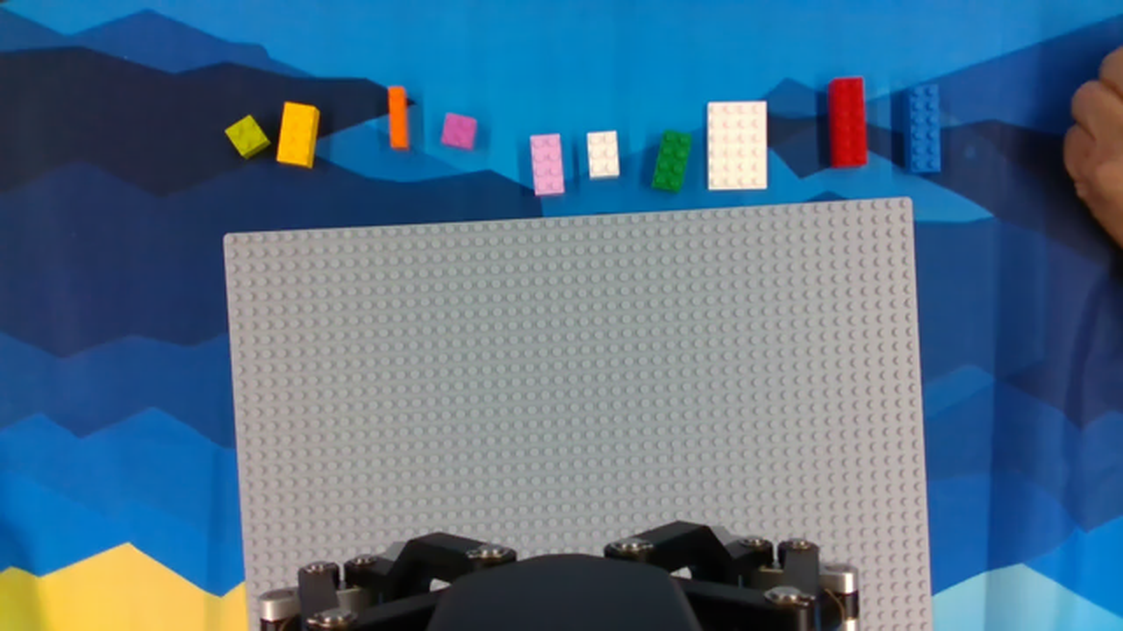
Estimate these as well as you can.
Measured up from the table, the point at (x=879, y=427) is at 0 mm.
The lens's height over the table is 448 mm.
